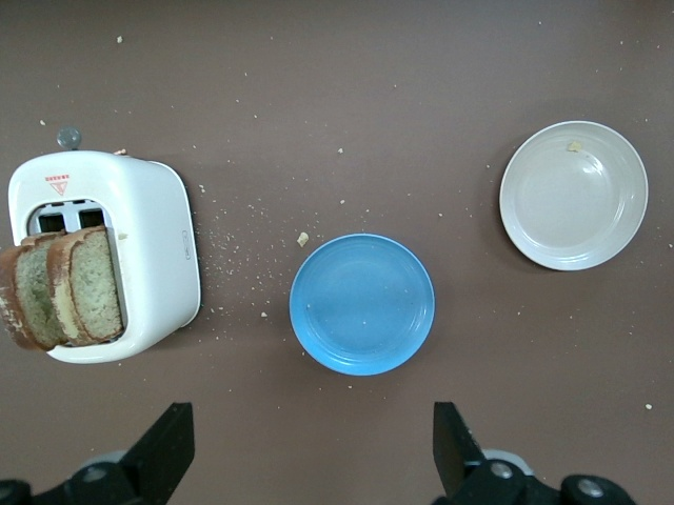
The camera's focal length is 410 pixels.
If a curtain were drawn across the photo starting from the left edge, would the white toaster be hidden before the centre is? yes
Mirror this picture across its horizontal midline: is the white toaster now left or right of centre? left
